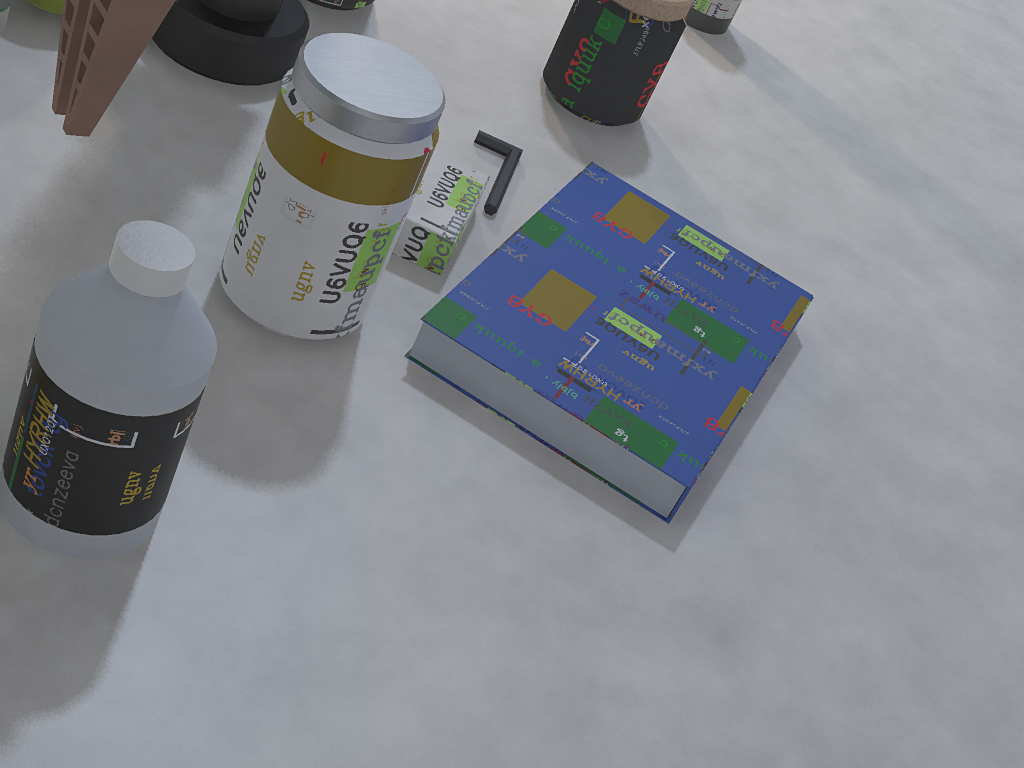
The picture puts the book located at column 614, row 336 at a depth of 89.6 cm.
The distance from the camera to the jar located at column 331, row 186 is 77.0 cm.
Straight-line distance, the hex key located at column 505, row 169 to the jar located at column 331, row 186: 27.0 cm.
Looking at the surface at column 115, row 434 and the hex key located at column 505, row 169, what sits nearer the lens is the surface at column 115, row 434.
Comparing how far the surface at column 892, row 470 and the bottle located at column 108, row 399 are from the camera, the farther is the surface at column 892, row 470.
